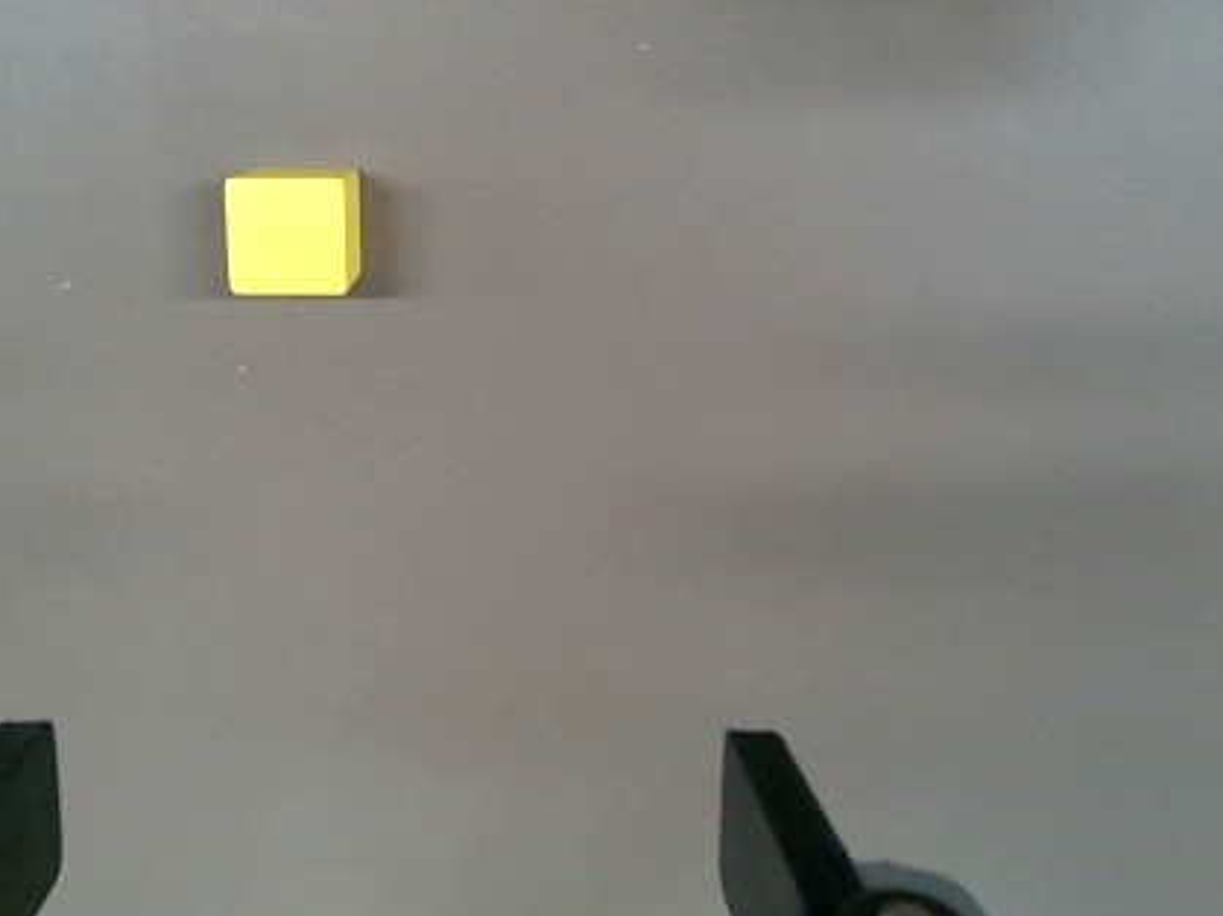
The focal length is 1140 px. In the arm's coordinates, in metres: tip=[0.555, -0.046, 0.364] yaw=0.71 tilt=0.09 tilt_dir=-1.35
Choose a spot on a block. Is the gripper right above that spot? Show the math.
Block: pixel (288, 235)
Where the gripper would land: (477, 322)
Error right in the image: about -0.077 m
Error up in the image: about 0.045 m
Image right, in the arm's axes = (cos(yaw), sin(yaw)) = (cos(0.71), sin(0.71)) = (0.758, 0.652)
Image up, in the arm's axes = (-sin(yaw), cos(yaw)) = (-0.652, 0.758)
Move = error right * image right + error up * image up = -0.077 * (0.758, 0.652) + 0.045 * (-0.652, 0.758) = (-0.088, -0.016) m
Goal = tip + move = (0.555, -0.046) + (-0.088, -0.016) = (0.467, -0.062) m
Length of the move = sqrt((-0.088)^2 + (-0.016)^2) = 0.089 m
Lined up (within 0.02 m)? 0.089 >= 0.02, so no
